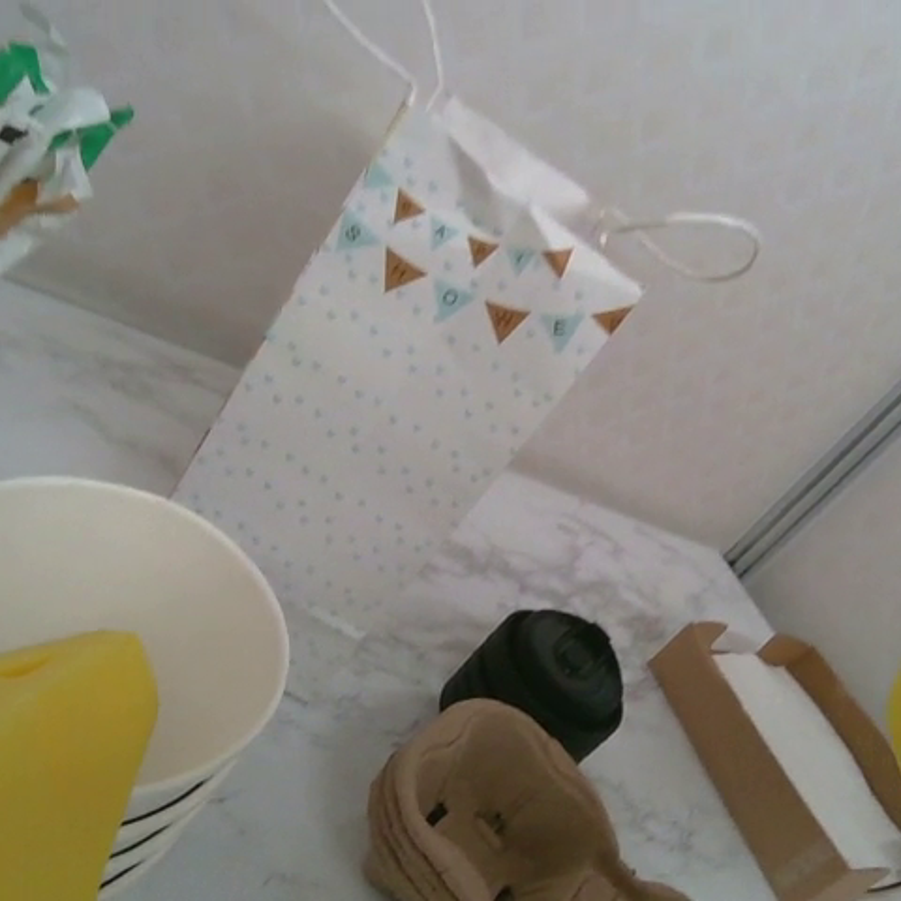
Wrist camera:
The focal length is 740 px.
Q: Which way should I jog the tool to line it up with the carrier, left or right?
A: Should be left.
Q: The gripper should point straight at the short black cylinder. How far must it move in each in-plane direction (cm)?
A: It needs 0.7 centimeters right and 23.2 centimeters down.
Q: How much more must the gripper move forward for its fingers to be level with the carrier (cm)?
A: Looks like 14.8 centimeters.
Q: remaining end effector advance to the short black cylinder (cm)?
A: The short black cylinder is 21.4 centimeters ahead.
